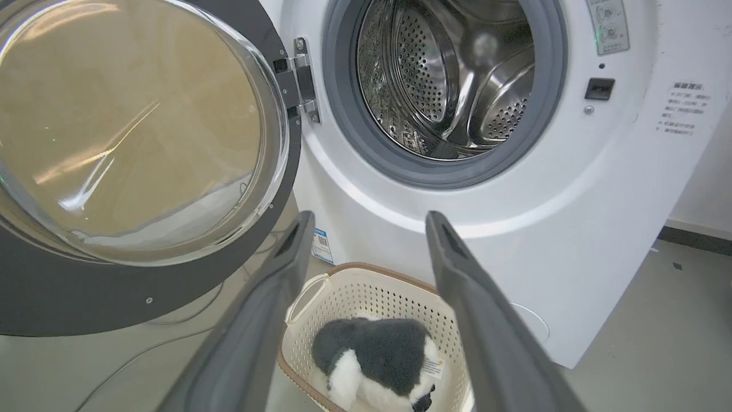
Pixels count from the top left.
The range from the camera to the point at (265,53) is 423 millimetres.
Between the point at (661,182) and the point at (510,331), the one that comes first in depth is the point at (510,331).
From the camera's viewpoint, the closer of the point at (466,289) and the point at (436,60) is the point at (466,289).
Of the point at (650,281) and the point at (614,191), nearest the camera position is the point at (614,191).
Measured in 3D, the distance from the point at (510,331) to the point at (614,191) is 341 millimetres.
